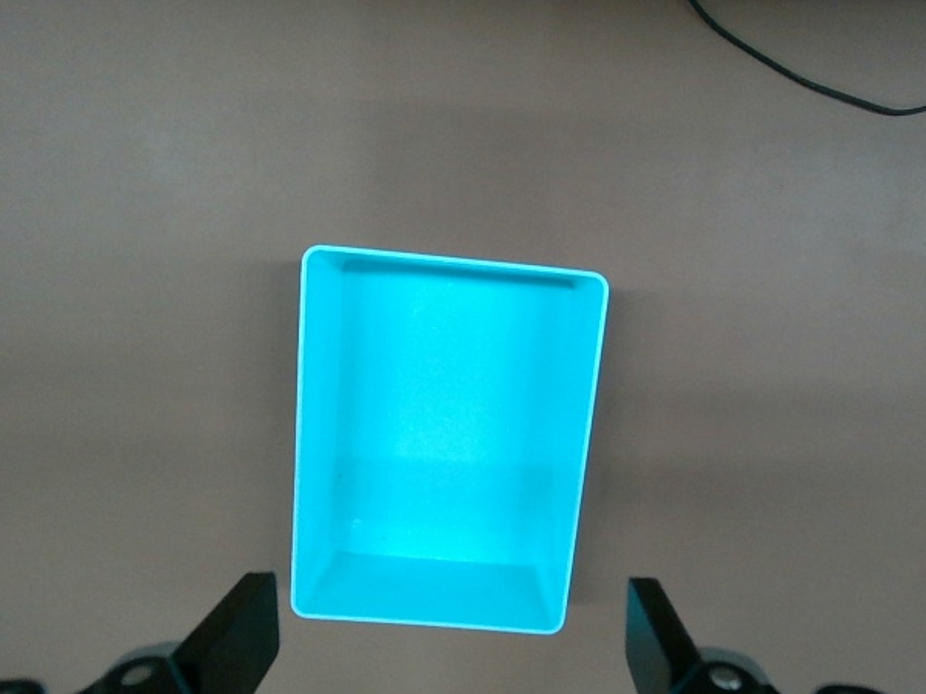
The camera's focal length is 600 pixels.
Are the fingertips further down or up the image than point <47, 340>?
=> The fingertips are further down in the image.
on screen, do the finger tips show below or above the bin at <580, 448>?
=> In the image, the finger tips are below the bin at <580, 448>.
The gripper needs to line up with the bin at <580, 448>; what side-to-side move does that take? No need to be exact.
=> Something like 3 in to the right.
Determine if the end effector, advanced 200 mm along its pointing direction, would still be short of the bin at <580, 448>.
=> yes
